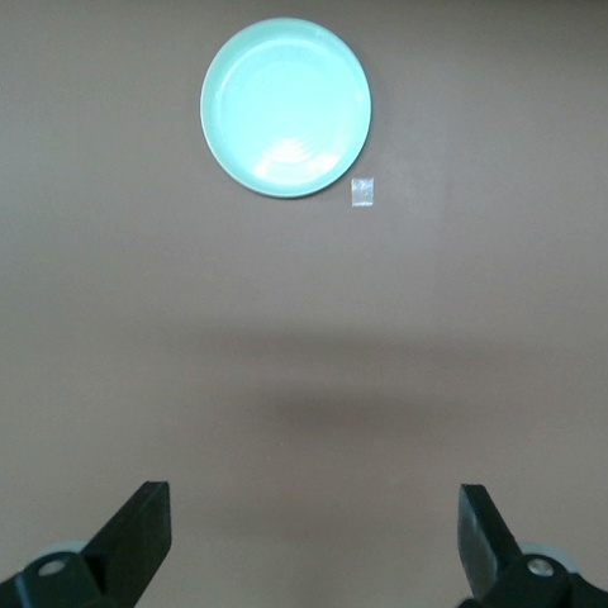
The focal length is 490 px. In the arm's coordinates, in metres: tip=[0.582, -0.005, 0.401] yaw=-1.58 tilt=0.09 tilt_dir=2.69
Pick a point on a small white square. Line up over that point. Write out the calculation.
Small white square: at (361, 184)
Going straight down, the gripper lands at: (351, 303)
Offset right in the image ≈ 0.014 m
Offset up in the image ≈ 0.135 m
Image right, in the arm's axes = (cos(yaw), sin(yaw)) = (cos(-1.58), sin(-1.58)) = (-0.009, -1.000)
Image up, in the arm's axes = (-sin(yaw), cos(yaw)) = (1.000, -0.009)
Move = offset right · image right + offset up · image up = 0.014 · (-0.009, -1.000) + 0.135 · (1.000, -0.009) = (0.135, -0.015) m
Target = tip + move = (0.582, -0.005) + (0.135, -0.015) = (0.717, -0.020) m
Length of the move = √(0.135² + (-0.015)²) = 0.136 m
Already lined up (within 0.02 m)? 0.136 ≥ 0.02, so no
